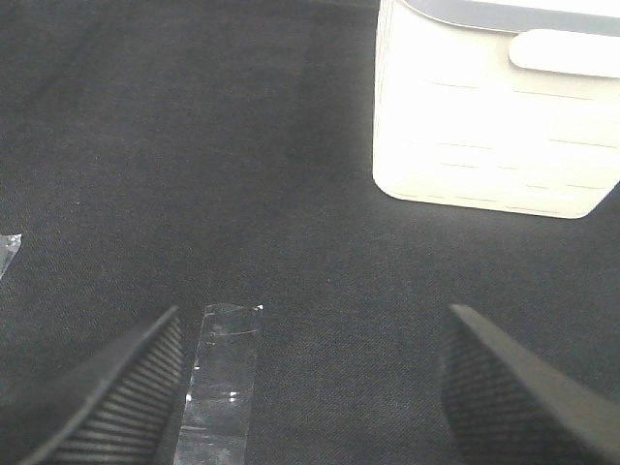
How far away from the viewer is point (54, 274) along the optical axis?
15.31 inches

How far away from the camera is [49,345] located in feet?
1.156

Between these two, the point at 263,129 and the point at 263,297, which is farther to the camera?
the point at 263,129

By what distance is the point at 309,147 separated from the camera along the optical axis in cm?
49.7

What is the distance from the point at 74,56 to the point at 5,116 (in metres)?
0.115

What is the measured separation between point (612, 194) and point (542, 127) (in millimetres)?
174

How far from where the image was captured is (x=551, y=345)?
0.373 meters

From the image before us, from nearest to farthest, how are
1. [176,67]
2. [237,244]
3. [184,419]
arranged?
[184,419], [237,244], [176,67]

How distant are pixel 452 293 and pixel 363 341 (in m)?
0.088

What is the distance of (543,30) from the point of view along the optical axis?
0.299m

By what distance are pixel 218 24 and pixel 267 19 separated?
0.065 m

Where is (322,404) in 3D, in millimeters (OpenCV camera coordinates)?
(8, 130, 336)

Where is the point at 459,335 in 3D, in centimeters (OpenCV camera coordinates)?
(3.5, 2.8, 11.4)

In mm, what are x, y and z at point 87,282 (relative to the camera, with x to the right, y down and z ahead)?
(-176, 53, 386)

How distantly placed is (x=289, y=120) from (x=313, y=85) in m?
0.068

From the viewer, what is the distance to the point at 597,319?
0.390 metres

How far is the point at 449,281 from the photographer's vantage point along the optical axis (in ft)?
1.329

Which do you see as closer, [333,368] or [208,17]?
[333,368]

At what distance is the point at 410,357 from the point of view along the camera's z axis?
0.361 meters

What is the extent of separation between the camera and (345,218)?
44.1 cm

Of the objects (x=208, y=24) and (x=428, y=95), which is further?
(x=208, y=24)

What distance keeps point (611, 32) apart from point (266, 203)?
0.941ft

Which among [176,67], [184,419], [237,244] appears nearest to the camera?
[184,419]
